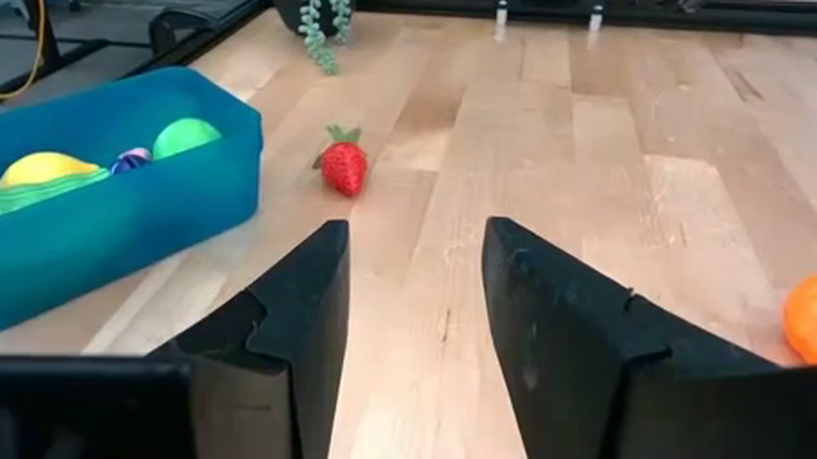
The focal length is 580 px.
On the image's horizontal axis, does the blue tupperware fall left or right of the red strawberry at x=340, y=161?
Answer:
left
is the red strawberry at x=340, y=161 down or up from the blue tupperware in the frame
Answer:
up
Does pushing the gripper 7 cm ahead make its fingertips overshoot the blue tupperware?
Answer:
No
